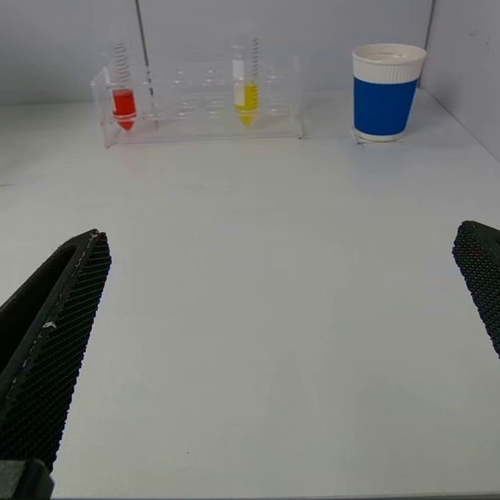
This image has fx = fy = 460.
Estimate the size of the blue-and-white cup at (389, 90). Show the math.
Actual span ≈ 10.9 cm
Endpoints: (389, 43), (389, 140)
Span in the image = 140 − 43 = 97 px
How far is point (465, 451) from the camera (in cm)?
22.6
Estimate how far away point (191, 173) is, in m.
0.48
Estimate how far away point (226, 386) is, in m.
0.26
